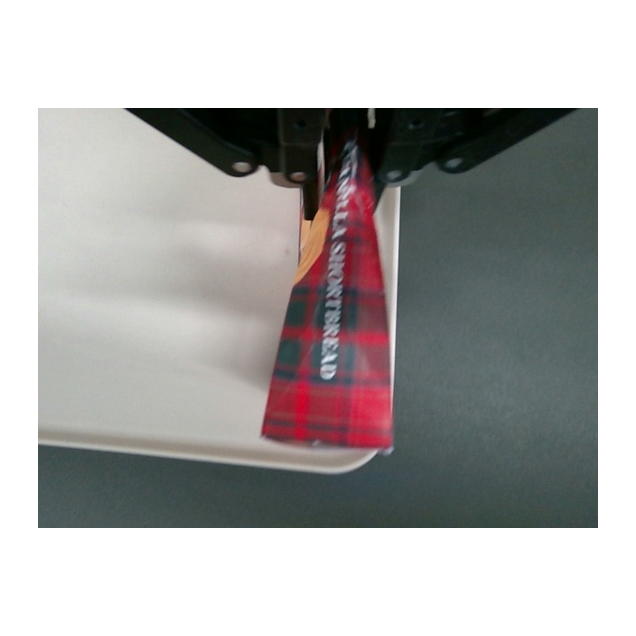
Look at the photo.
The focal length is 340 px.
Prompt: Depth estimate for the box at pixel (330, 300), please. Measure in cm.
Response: Roughly 10.1 cm

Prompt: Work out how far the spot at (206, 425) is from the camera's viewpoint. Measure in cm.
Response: Roughly 21.2 cm

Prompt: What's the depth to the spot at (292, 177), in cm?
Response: Roughly 11.6 cm

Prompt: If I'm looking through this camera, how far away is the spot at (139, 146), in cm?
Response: Roughly 24.3 cm

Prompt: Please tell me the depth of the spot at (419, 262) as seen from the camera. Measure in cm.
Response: Roughly 21.5 cm

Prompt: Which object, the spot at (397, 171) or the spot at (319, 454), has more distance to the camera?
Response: The spot at (319, 454)

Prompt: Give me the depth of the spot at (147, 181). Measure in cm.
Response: Roughly 23.8 cm

